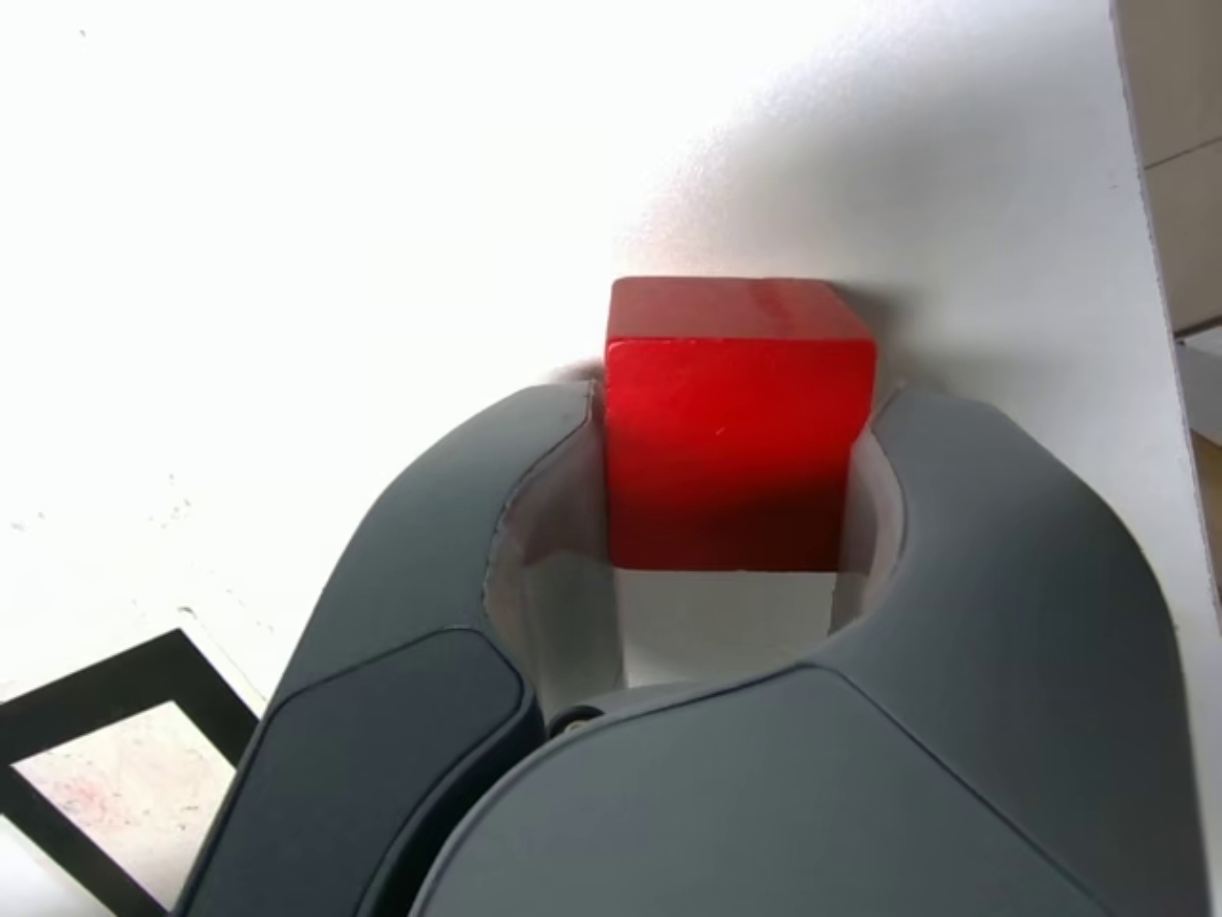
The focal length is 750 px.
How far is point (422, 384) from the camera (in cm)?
15.7
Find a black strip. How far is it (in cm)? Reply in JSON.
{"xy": [73, 851], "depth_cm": 22.8}
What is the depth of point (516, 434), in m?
0.110
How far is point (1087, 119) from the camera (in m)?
0.129
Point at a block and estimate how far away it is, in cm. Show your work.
Position in the image: (739, 381)
Edge pixels: (606, 424), (863, 424)
Size in the image = 863 - 606 = 257 px
Real size: about 3.8 cm
Depth = focal length * real size / size in the image = 750 * 3.8 / 257 = 11.1 cm
